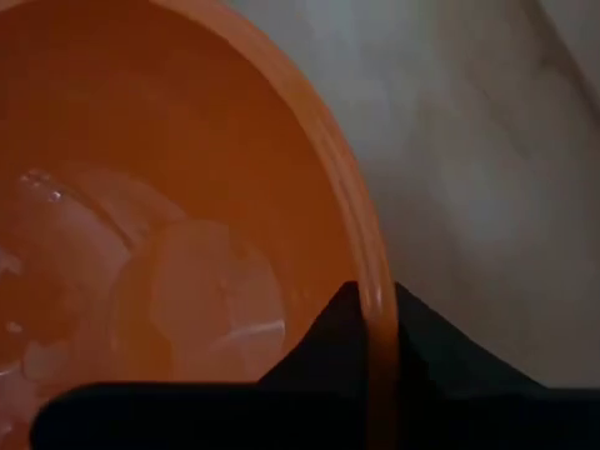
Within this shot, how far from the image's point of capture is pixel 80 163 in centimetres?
16.6

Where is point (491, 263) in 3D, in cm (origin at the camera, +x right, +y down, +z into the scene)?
(7.6, 1.5, 15.4)

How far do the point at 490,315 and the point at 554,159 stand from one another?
0.214 ft

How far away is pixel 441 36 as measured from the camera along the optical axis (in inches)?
6.83

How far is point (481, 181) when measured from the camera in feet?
0.521

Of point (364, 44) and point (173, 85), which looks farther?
point (364, 44)

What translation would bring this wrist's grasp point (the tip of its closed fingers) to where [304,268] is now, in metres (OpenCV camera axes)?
(-0.017, -0.005, 0.028)

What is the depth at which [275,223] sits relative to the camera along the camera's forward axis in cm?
14.3

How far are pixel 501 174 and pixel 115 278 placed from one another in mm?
161

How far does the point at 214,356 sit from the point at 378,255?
0.301 feet

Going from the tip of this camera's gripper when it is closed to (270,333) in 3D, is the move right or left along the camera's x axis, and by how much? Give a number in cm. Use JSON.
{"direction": "left", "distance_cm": 2.9}

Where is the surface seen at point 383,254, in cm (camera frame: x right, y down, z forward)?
(1.8, 0.6, 8.7)

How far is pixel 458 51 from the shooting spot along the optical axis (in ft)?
0.556

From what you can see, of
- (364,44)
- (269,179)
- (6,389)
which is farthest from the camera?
(364,44)

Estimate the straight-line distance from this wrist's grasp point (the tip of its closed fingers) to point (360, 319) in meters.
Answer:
0.030

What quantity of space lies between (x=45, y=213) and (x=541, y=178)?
198mm

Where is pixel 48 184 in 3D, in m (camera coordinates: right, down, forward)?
(-0.101, -0.016, 0.170)

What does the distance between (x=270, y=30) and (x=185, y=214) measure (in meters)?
0.117

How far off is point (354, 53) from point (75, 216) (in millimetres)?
143

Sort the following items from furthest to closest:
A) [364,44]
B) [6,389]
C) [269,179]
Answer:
[364,44] → [6,389] → [269,179]

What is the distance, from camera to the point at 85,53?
141 millimetres

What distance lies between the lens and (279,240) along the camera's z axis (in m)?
0.143

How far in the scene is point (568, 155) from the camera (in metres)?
0.145

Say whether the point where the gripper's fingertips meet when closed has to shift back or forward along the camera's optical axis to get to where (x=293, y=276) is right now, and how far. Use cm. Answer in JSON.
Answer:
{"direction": "forward", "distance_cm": 3.3}

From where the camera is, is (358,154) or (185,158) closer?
(185,158)

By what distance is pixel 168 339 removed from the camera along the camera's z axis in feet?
0.519
